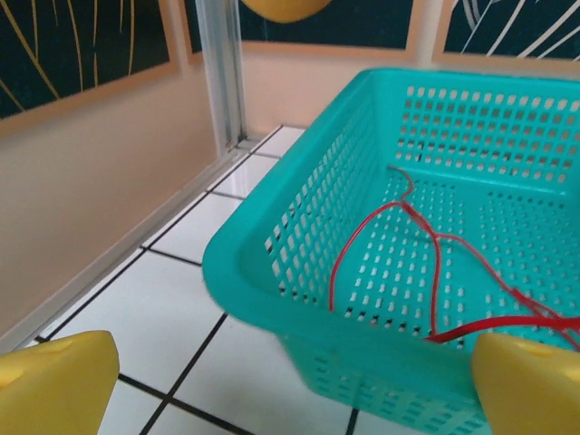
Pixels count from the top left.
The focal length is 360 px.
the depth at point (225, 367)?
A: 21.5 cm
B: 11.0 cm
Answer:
A: 21.5 cm
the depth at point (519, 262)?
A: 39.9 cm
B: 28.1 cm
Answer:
B: 28.1 cm
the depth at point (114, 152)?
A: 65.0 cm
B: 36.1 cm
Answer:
B: 36.1 cm
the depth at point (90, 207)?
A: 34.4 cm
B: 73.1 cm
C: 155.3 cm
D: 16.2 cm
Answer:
A: 34.4 cm
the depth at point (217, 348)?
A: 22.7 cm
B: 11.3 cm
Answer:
A: 22.7 cm
